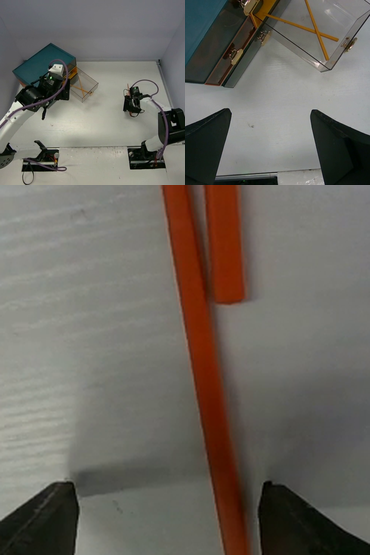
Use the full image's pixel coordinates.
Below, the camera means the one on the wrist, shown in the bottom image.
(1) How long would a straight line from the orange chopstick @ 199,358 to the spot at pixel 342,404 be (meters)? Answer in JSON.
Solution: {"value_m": 0.035}
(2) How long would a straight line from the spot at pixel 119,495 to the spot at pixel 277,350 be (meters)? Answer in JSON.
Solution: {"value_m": 0.056}
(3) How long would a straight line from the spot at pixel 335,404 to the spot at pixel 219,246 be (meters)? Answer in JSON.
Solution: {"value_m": 0.046}
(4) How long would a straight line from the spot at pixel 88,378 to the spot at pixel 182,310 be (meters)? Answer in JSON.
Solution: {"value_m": 0.029}
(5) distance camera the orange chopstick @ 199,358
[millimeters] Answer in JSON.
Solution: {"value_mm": 130}
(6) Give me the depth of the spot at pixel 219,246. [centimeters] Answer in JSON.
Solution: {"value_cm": 12.1}
